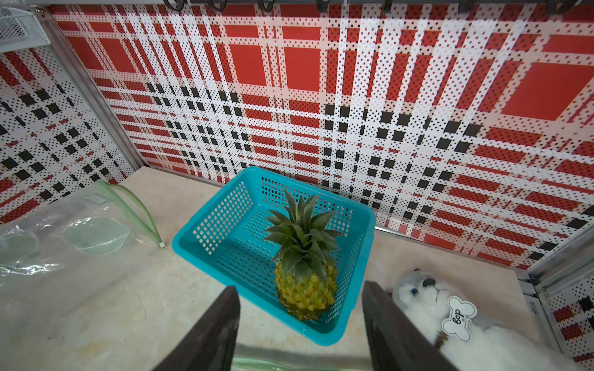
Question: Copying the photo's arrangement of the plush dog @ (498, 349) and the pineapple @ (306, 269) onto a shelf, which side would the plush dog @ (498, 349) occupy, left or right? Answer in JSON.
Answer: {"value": "right"}

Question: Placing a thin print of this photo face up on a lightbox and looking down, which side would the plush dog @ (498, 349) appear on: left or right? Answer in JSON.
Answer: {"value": "right"}

